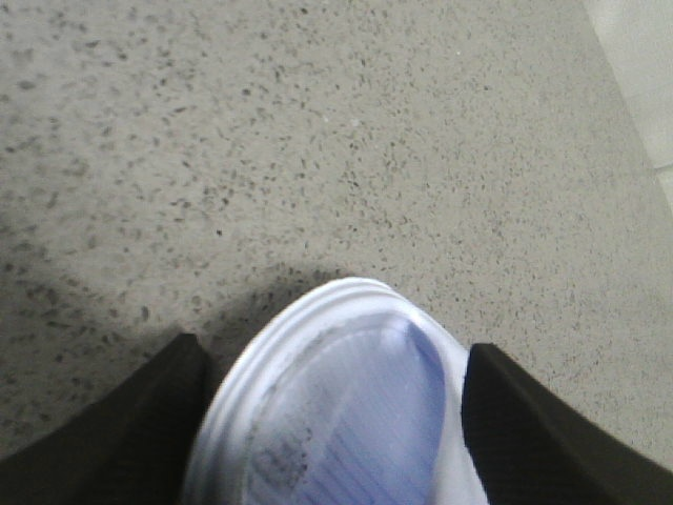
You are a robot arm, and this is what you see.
I'd like the distance from the camera to the spot at pixel (x=134, y=43). A rough figure will do. Answer in a sentence.
It's about 131 mm away.
Is the spot at pixel (x=413, y=388) less than 300 mm from the camera? True or false?
True.
is the spot at pixel (x=368, y=424) more distant from the lens than the spot at pixel (x=437, y=320)
True or false?
False.
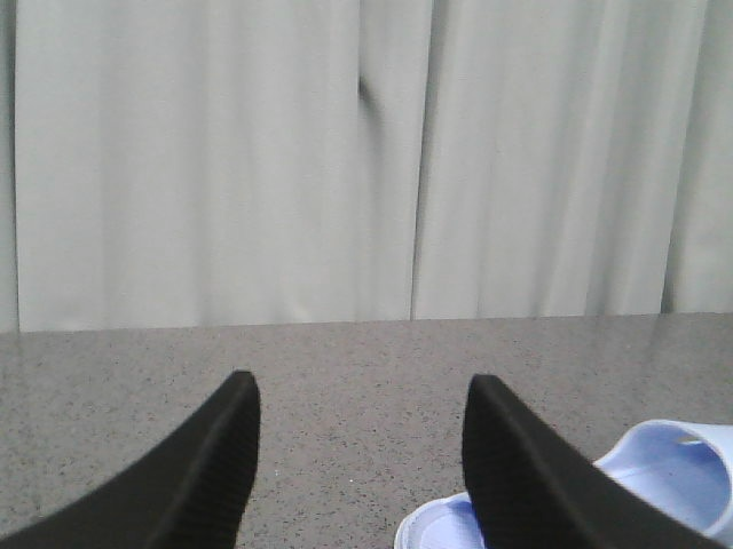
I'd like the distance from the camera to the spot at pixel (x=518, y=432). A rough figure will do. Answer in a sentence.
It's about 89 mm away.
Is the spot at pixel (x=466, y=165) less than 2000 mm from the camera? True or false?
True.
is the spot at pixel (x=69, y=273) more distant from the lens than the spot at pixel (x=536, y=458)
True or false?
True.
